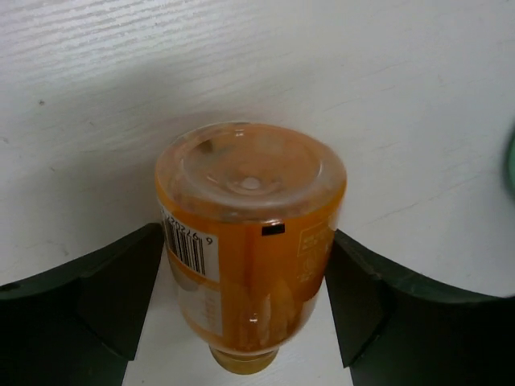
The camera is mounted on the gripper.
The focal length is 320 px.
How wide do my fingers need to spread to hold the orange bottle @ <251, 192>? Report lengths in centimetres. Round it.

5 cm

dist the orange bottle @ <251, 192> to the white barcode label @ <195, 247>? Report lengths in centimetres. Round it.

2 cm

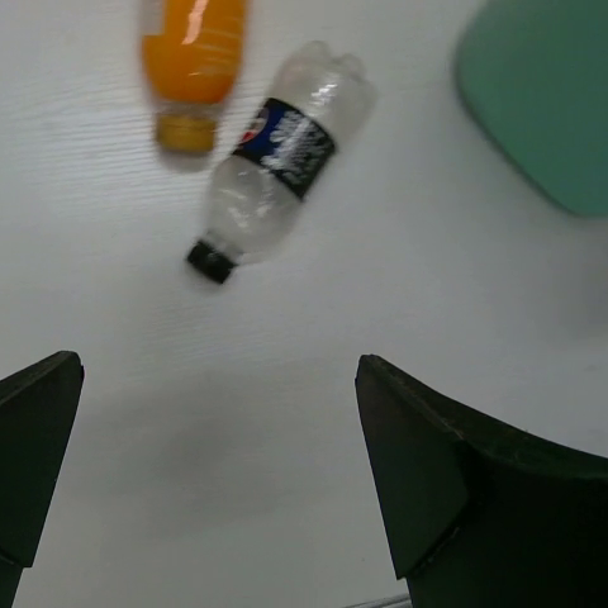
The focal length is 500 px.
How wide do my fingers need to spread to hold the blue label @ <286, 142>? Report lengths in centimetres. Round it.

5 cm

dist the blue label @ <286, 142> to the mint-green bin @ <551, 70>? Report lengths in centimetres. Round it.

14 cm

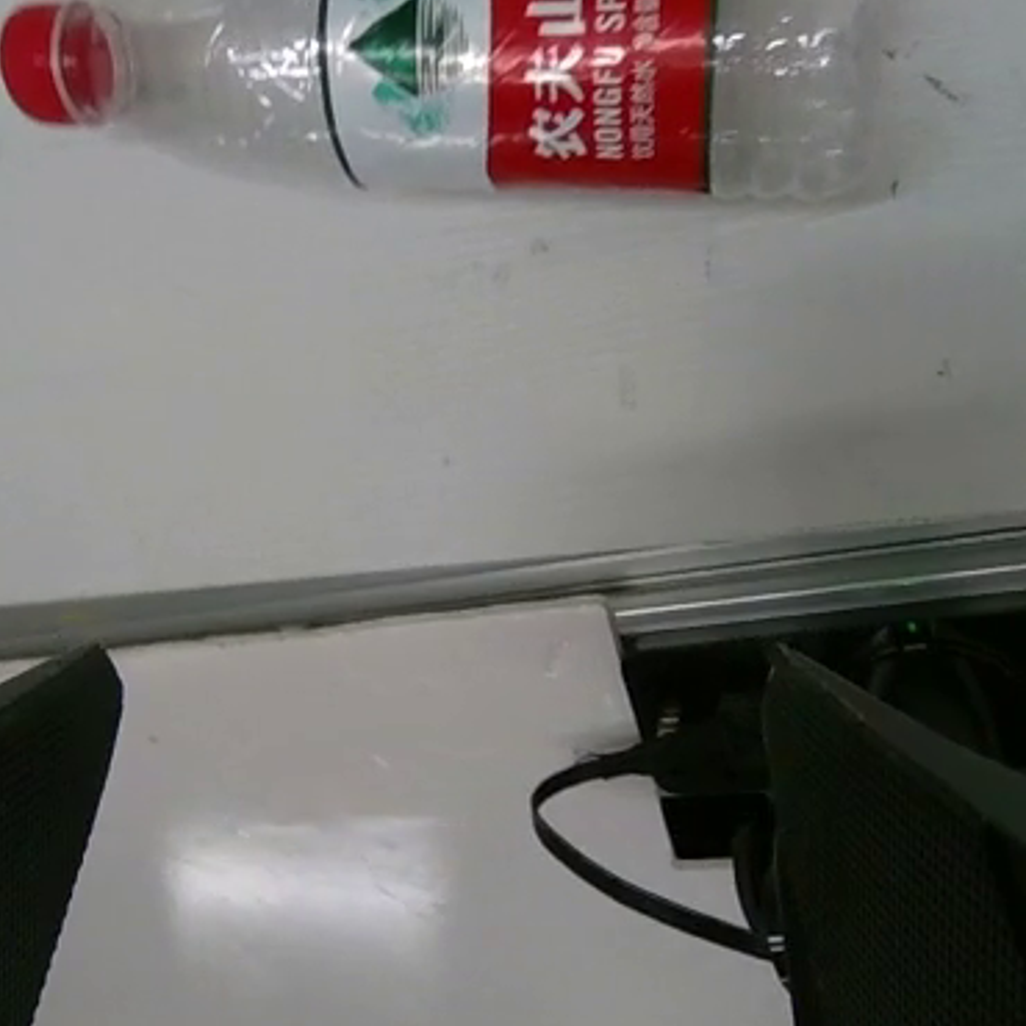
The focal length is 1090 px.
How wide do my fingers need to spread to hold the red cap @ <59, 70>? Report lengths in centimetres. Round it.

3 cm

